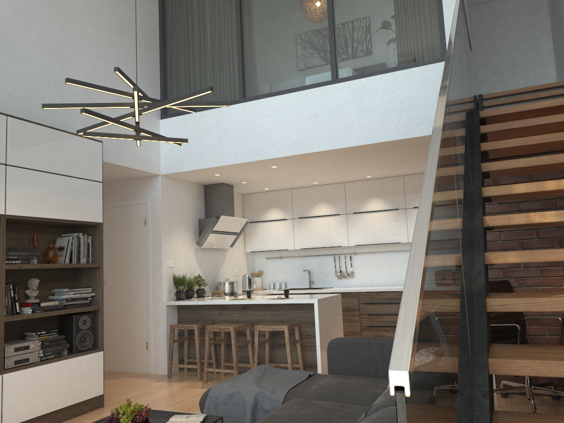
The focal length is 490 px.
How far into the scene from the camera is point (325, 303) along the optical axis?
528 centimetres

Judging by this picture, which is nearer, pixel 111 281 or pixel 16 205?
pixel 16 205

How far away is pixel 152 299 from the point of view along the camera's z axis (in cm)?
594

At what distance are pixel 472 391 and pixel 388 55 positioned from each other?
4170 mm

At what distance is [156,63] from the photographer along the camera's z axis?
6.17 m

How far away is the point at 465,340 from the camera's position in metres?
1.42

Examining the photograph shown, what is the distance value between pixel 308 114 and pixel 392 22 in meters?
1.26

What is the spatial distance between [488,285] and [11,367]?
3444 millimetres

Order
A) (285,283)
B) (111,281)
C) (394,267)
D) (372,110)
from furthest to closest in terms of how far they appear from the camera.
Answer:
(285,283)
(394,267)
(111,281)
(372,110)

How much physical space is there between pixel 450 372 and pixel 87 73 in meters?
5.03

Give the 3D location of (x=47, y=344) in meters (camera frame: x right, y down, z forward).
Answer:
(-1.95, 1.10, 4.05)

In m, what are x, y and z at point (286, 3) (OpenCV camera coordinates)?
(0.05, -2.38, 5.57)

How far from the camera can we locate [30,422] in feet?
12.5

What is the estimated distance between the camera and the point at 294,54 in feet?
17.9

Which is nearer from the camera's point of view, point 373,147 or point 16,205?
point 16,205

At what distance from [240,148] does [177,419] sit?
3415mm

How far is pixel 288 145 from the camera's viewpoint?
17.5 feet

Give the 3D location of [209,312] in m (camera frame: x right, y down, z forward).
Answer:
(-0.87, 1.21, 5.85)

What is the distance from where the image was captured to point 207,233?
255 inches

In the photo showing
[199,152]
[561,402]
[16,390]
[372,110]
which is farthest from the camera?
[199,152]

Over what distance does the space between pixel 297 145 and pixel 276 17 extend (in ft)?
5.08

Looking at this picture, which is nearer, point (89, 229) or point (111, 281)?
point (89, 229)

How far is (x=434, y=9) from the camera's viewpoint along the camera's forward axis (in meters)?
4.86
